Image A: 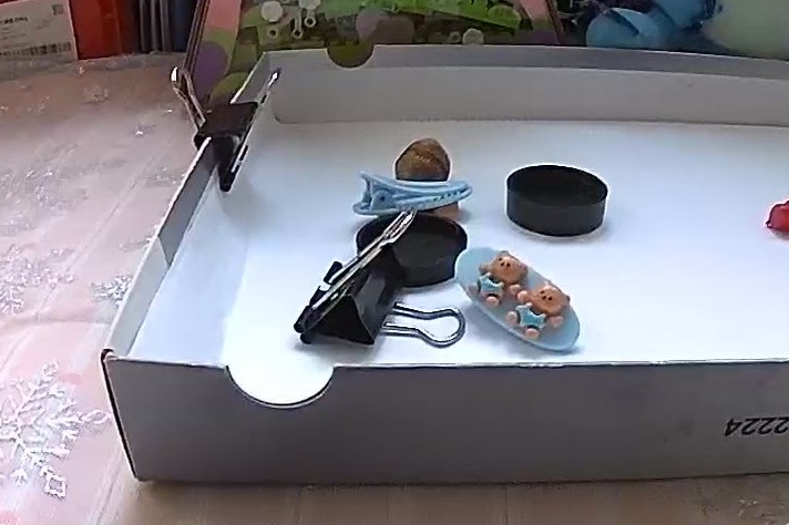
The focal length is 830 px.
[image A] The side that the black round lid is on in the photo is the right.
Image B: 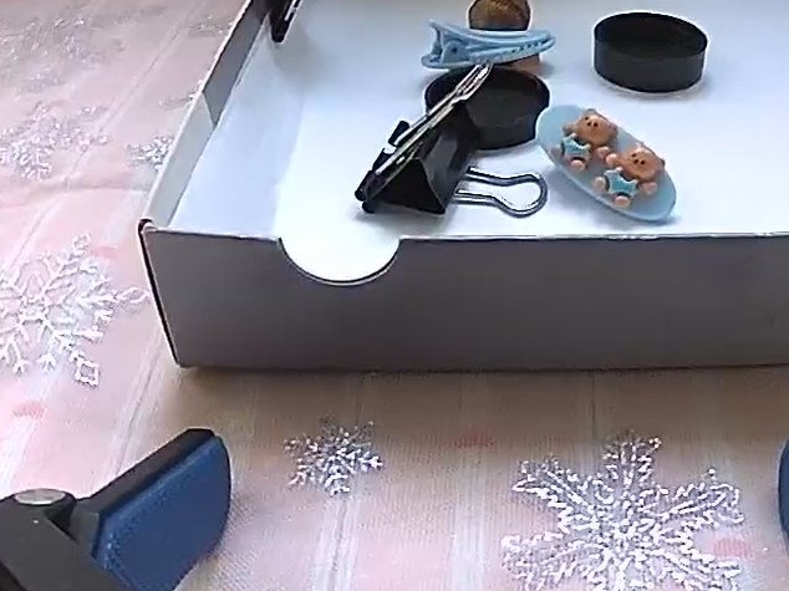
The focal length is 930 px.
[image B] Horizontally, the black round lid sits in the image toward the right.
